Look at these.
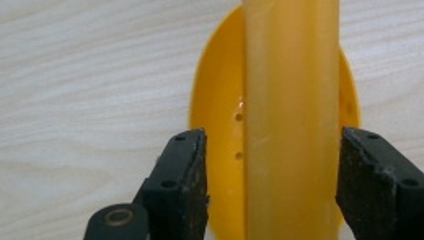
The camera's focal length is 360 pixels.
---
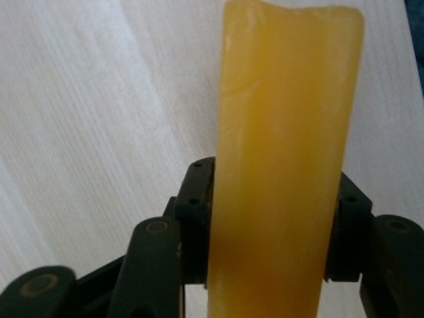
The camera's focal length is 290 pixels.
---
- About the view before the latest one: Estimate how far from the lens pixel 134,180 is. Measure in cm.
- 21.6 cm
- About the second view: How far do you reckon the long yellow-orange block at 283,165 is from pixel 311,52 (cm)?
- 2.5 cm
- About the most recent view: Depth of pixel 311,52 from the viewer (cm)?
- 6.0 cm
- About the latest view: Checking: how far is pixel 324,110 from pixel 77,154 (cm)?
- 11.8 cm
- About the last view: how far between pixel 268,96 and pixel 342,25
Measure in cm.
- 2.2 cm
